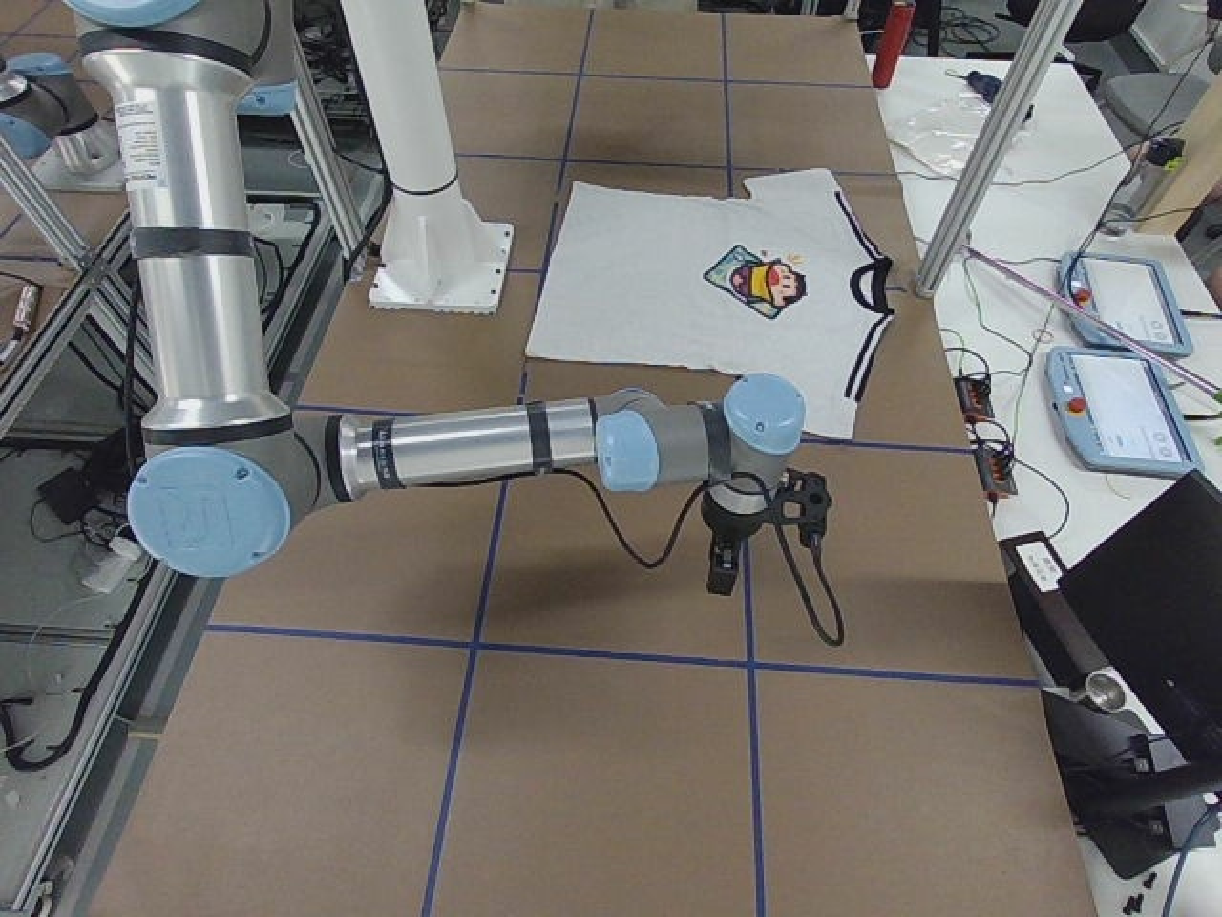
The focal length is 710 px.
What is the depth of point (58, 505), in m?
1.96
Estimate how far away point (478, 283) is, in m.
1.44
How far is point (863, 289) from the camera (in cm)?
144.9
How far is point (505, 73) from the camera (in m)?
1.95
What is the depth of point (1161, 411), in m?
1.38
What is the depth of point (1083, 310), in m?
1.49
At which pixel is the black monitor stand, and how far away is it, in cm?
(1138, 793), 87.8 cm
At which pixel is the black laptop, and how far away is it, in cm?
(1146, 600), 87.7 cm
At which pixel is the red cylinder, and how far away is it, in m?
(898, 29), 1.978 m
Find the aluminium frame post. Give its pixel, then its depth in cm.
(1045, 33), 101.6 cm
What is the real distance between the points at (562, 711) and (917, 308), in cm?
103.7
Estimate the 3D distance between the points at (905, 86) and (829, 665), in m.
1.87
